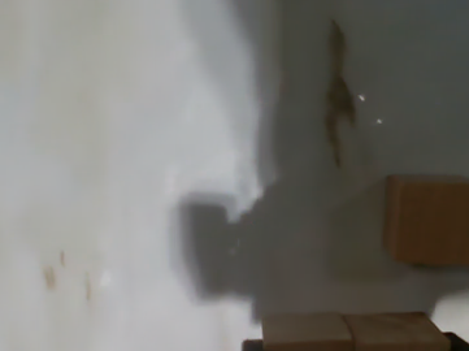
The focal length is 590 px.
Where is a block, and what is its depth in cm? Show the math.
Pixel: (433, 232)
Opposite edges: (433, 176), (433, 265)
Size in the image = 265 - 176 = 89 px
Real size: about 3.3 cm
Depth = focal length * real size / size in the image = 590 * 3.3 / 89 = 21.9 cm
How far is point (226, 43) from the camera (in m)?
0.236
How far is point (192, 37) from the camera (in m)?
0.237
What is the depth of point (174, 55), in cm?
23.8
